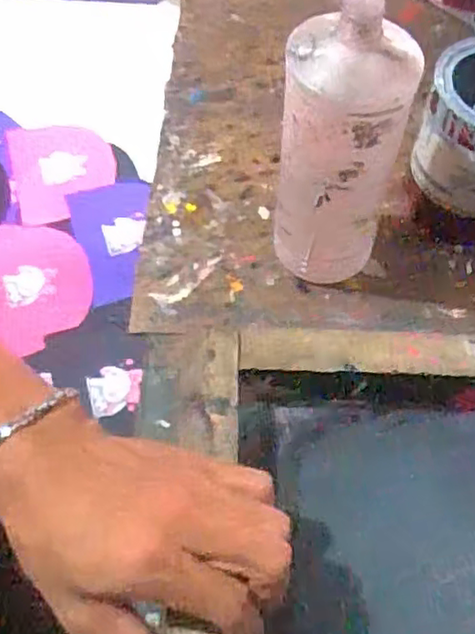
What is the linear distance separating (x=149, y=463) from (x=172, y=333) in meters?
0.20

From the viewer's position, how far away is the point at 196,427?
35.4 cm

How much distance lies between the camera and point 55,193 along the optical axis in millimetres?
1410

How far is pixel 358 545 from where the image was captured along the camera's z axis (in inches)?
14.62

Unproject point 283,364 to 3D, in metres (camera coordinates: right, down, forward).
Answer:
(0.027, 0.027, 0.374)

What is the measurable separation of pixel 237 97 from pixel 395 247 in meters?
0.23

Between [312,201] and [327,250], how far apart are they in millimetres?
57

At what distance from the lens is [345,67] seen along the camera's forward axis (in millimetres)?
345

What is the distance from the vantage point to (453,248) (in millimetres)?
529

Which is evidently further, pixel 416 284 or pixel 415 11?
pixel 415 11

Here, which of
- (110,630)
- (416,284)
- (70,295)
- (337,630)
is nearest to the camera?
(110,630)

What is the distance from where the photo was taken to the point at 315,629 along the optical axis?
350 mm

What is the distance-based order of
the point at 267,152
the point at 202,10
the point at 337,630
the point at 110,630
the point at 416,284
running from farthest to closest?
the point at 202,10
the point at 267,152
the point at 416,284
the point at 337,630
the point at 110,630

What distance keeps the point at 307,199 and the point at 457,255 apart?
0.563 feet

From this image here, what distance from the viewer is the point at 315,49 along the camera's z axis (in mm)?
353

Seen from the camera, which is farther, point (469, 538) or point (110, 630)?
point (469, 538)

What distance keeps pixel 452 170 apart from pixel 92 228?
100.5 cm

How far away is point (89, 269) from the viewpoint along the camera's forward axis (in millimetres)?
1329

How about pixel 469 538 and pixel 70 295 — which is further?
pixel 70 295

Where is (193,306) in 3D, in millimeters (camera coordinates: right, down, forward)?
(-34, -9, 511)

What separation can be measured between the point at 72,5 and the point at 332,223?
65.24 inches

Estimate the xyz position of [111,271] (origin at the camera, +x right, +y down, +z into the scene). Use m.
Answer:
(-0.255, -0.097, 1.335)

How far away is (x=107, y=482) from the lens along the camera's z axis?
1.018ft
